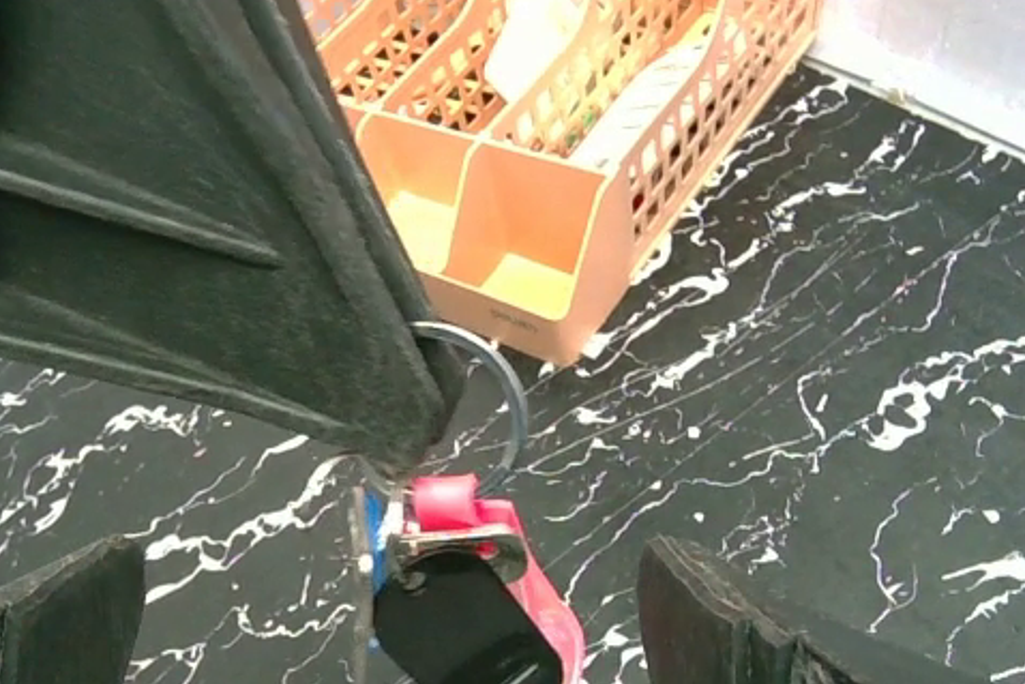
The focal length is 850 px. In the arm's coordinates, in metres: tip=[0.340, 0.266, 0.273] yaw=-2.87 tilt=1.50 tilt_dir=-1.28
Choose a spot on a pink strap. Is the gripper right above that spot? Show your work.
Pink strap: at (444, 500)
Going straight down, the gripper lands at: (388, 550)
Error right in the image ≈ 0.014 m
Error up in the image ≈ -0.003 m
Image right, in the arm's axes = (cos(yaw), sin(yaw)) = (cos(-2.87), sin(-2.87)) = (-0.963, -0.268)
Image up, in the arm's axes = (-sin(yaw), cos(yaw)) = (0.268, -0.963)
Move = error right · image right + error up · image up = 0.014 · (-0.963, -0.268) + (-0.003) · (0.268, -0.963) = (-0.014, -0.001) m
Goal = tip + move = (0.340, 0.266) + (-0.014, -0.001) = (0.326, 0.265) m
Length of the move = √((-0.014)² + (-0.001)²) = 0.014 m
Lined up (within 0.02 m)? 0.014 < 0.02, so yes
